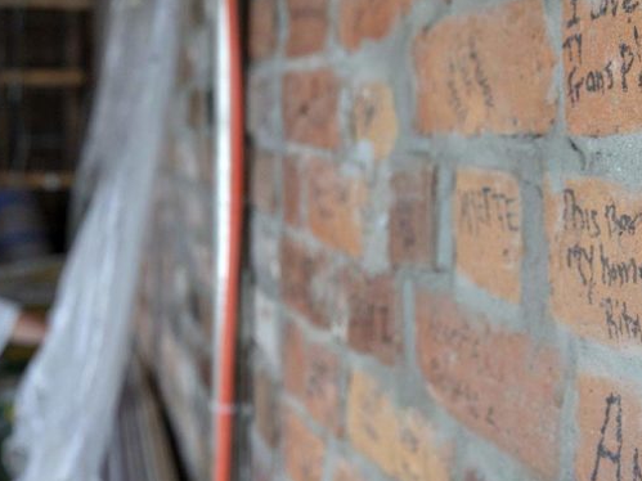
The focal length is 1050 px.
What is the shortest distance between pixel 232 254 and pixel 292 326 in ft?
0.72

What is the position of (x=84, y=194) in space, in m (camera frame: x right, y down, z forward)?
(-0.52, -0.10, 2.31)

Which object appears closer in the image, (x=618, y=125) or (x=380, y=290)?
(x=618, y=125)

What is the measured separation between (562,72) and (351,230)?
0.37m

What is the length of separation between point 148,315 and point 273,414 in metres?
1.60

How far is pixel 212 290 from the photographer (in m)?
1.52

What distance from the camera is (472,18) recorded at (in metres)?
0.65

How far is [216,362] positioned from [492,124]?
0.78m

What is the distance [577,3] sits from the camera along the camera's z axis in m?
0.52

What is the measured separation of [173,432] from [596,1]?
1.80m

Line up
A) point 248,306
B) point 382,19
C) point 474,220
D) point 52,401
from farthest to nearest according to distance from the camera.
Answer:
point 52,401, point 248,306, point 382,19, point 474,220

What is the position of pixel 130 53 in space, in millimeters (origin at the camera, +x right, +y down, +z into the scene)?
(-323, -318, 1775)

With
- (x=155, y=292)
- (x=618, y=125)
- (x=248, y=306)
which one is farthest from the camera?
(x=155, y=292)

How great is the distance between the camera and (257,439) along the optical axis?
1268 mm

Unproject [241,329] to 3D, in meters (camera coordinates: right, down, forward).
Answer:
(-0.10, 0.11, 1.32)

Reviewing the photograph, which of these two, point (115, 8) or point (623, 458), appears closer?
point (623, 458)

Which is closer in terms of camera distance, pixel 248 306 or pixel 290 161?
pixel 290 161

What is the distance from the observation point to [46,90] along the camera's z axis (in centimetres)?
537

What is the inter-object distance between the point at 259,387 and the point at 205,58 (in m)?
0.60

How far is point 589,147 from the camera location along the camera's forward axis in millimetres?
519

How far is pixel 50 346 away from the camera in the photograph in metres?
1.79

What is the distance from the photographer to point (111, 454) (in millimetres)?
2224

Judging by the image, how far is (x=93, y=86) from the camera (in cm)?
528
